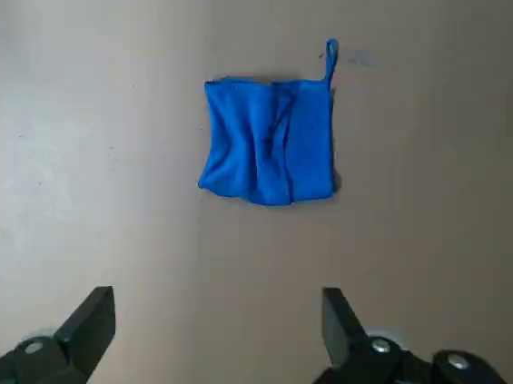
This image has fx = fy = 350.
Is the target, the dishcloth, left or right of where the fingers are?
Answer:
right
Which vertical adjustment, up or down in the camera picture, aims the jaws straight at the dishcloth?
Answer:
up
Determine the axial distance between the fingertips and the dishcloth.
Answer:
about 0.263 meters
